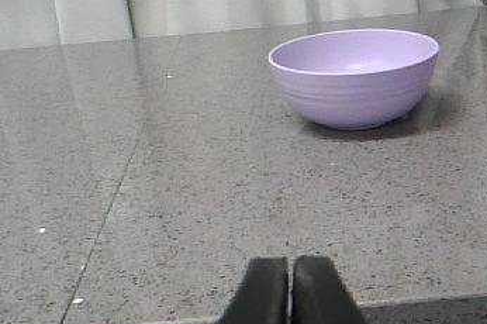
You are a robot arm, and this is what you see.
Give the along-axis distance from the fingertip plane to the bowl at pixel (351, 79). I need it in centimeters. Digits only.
37.7
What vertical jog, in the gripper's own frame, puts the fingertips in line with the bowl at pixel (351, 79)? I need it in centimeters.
down by 7.2
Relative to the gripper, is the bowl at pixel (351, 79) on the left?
no
